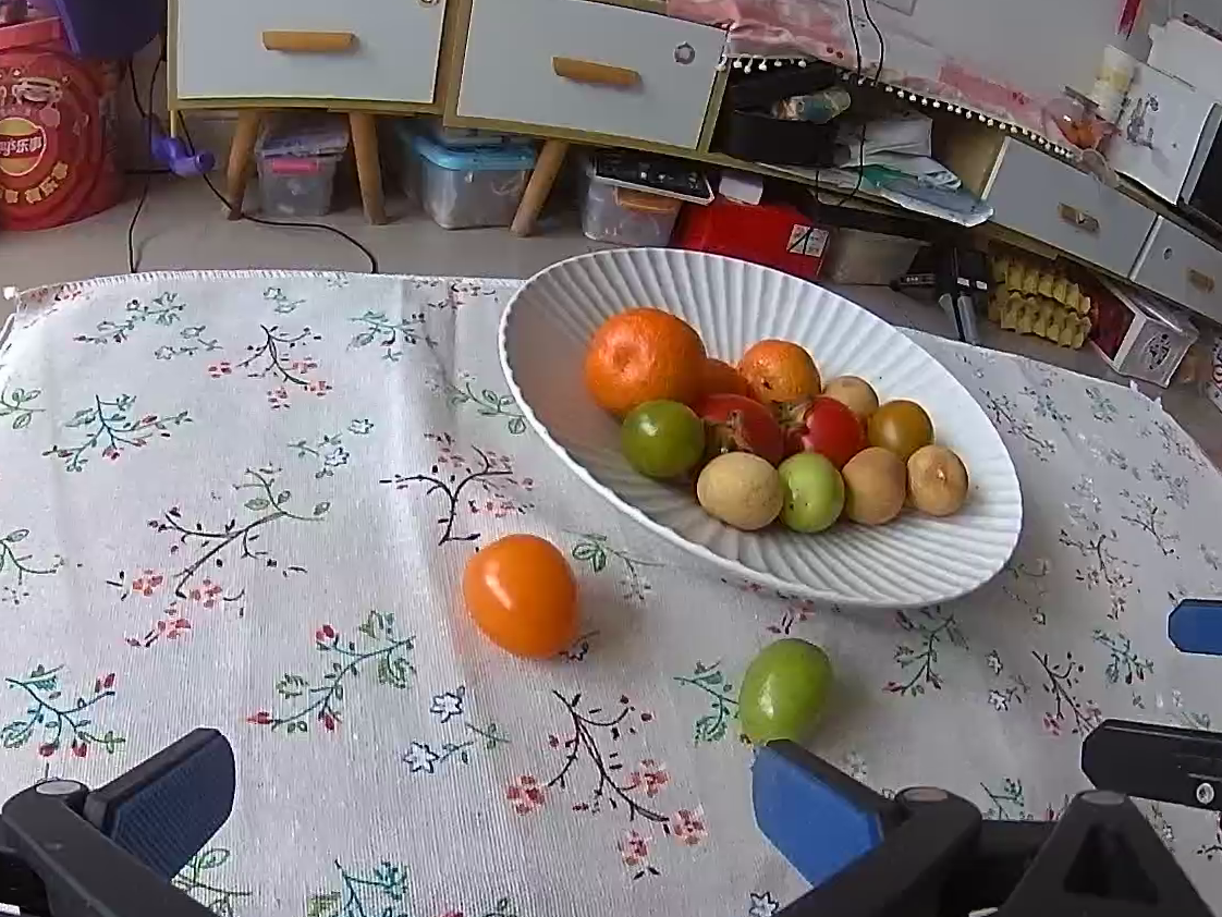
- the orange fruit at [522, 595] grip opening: 0.033 metres
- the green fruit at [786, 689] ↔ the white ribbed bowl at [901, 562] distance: 0.070 metres
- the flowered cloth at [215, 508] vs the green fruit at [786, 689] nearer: the green fruit
